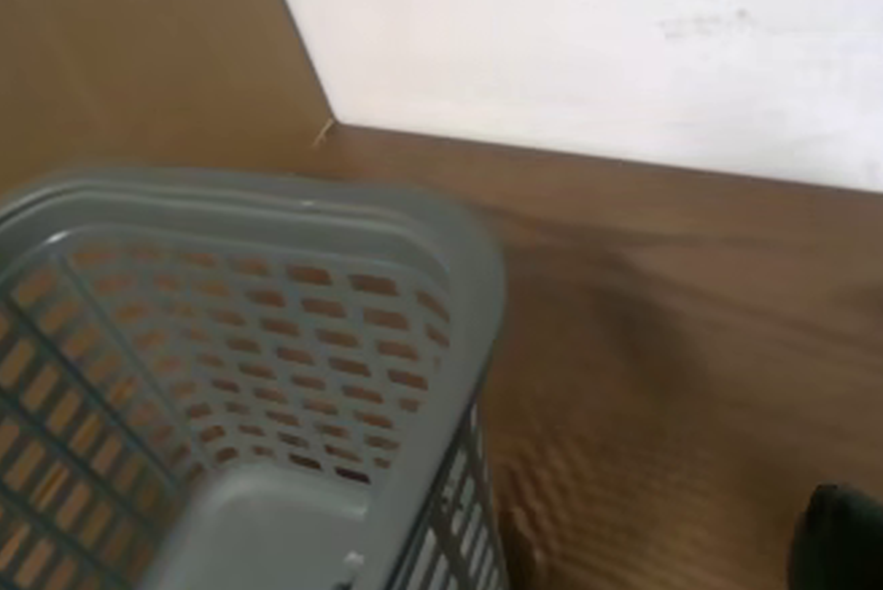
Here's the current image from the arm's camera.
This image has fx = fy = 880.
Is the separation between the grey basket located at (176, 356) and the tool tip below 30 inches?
Yes.
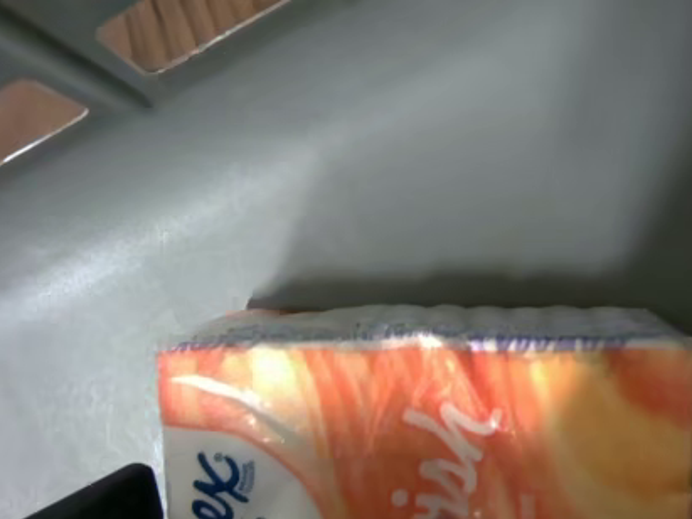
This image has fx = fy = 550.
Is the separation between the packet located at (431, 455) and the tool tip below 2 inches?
Yes.
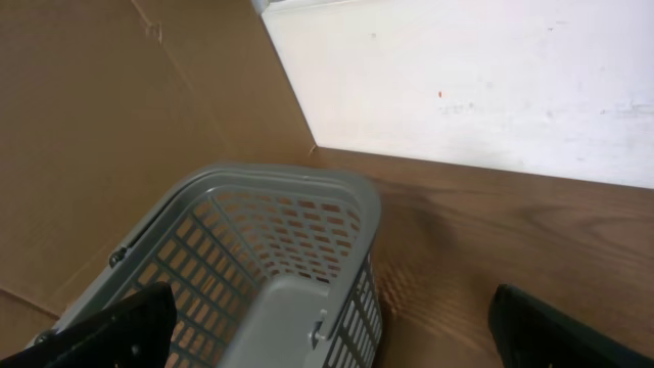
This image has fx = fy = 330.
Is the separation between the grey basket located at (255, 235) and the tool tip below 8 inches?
No.
